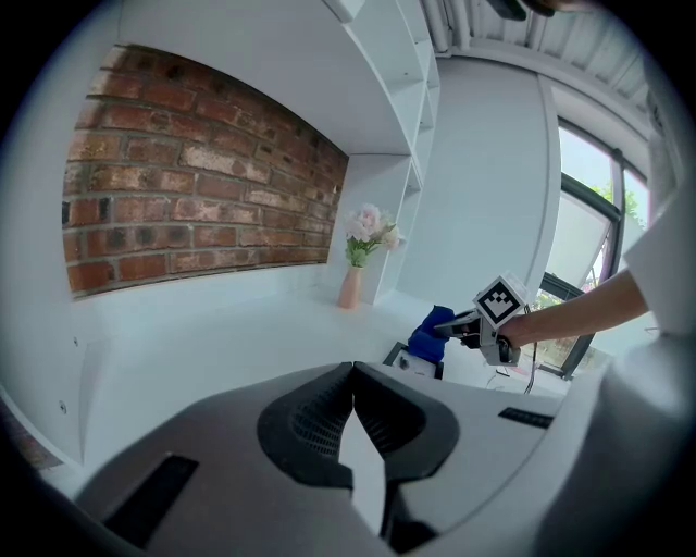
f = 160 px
How far back from the lens is the point at <436, 236> in centimetres? Round it.
71 cm
What depth does the camera see the point at <251, 311> at in centimetres? Round it.
35 cm
Camera-wise, the point at <312, 230> or the point at <256, 264>, which is closer?
the point at <256, 264>
Depth to the point at <278, 166>, please. Use centimetres. Round it.
41 cm
Straight-line distance, the point at <256, 264> to the point at <383, 136> in centimetres? Round it.
52 cm
What's the straight distance from the point at <278, 166> over to the point at <319, 249> in centimetres? Round it.
37 cm
Quick sanity check: the point at <319, 249> more than 40 cm out from the camera?
yes
